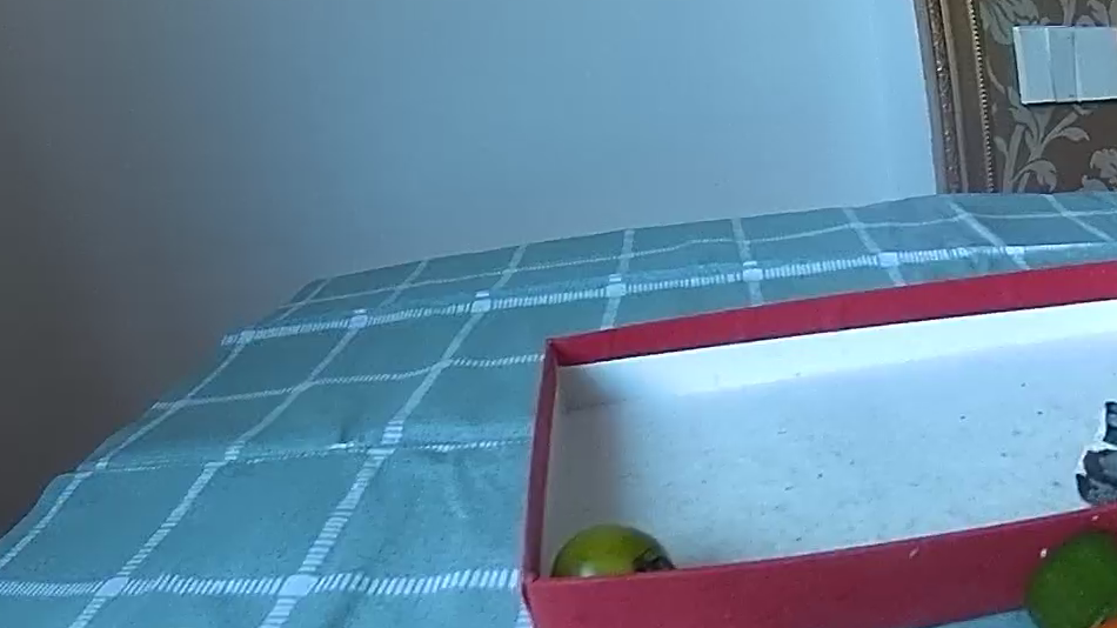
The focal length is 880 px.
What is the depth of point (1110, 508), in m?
0.19
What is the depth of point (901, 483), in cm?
28.4
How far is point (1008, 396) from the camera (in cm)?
32.2
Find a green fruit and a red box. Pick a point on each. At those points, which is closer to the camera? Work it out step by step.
Green fruit: pixel (601, 549), depth ≈ 23.3 cm
Red box: pixel (1071, 320), depth ≈ 35.5 cm
Comparison: 23.3 < 35.5
Answer: green fruit
